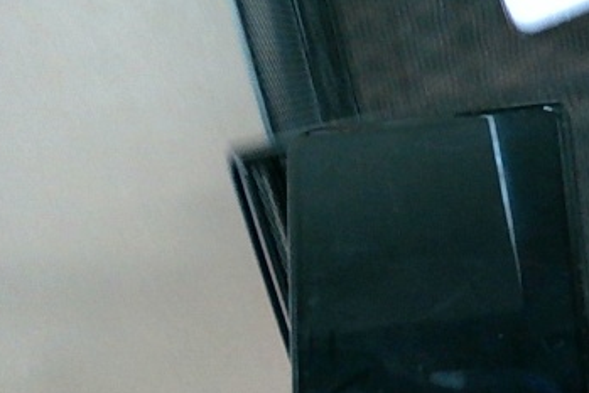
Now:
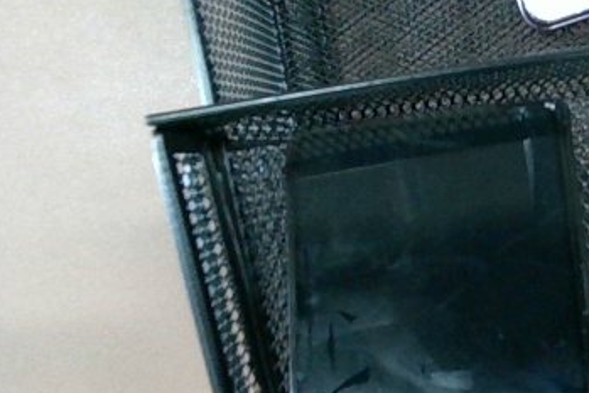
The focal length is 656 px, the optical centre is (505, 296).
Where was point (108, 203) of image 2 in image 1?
[157, 178]
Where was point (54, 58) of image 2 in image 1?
[98, 53]
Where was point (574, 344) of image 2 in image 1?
moved
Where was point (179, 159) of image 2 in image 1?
[252, 175]
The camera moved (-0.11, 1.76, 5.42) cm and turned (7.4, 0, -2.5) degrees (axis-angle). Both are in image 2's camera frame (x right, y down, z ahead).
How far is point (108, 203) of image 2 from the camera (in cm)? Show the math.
In image 1: (157, 178)
Lens distortion: small
Without the rotation = (157, 178) rotated by (-7.4, 0, 2.5) degrees = (166, 249)
Parallax in x = 166 - 108 = 58 px
Pixels from centre = 166 - 505 = -339 px
Depth = (focal length × move right - pixels from centre × move ahead) / parallax = (656 × (-0.11) - (-339) × 5.42) / 58 = (-72.16 - (-1837.38)) / 58 = 1765.22 / 58 = 30.4 cm
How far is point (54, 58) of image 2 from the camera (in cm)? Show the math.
In image 1: (98, 53)
Lens distortion: too large to triangulate
Depth by eye ≈ 29.0 cm
